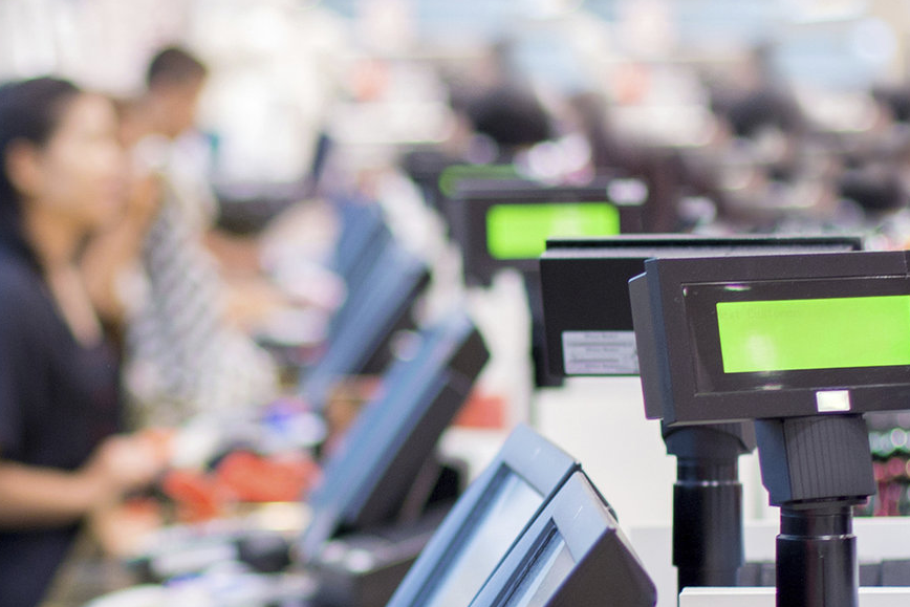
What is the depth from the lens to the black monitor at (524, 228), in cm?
349.2
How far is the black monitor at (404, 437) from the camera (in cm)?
328.1
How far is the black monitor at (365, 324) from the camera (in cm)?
492.6
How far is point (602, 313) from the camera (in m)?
1.938
